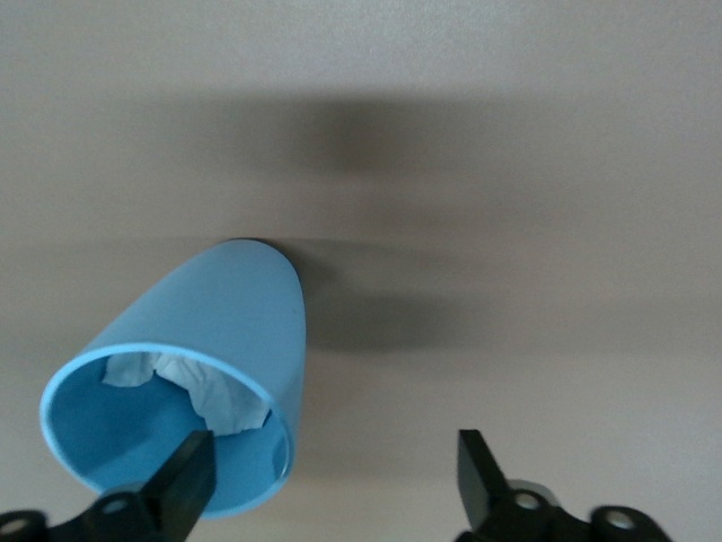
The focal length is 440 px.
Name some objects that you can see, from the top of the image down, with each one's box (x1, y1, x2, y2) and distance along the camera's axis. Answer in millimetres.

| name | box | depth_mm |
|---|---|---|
| blue plastic cup | [41, 239, 306, 517] | 148 |
| white crumpled tissue | [102, 352, 270, 436] | 184 |

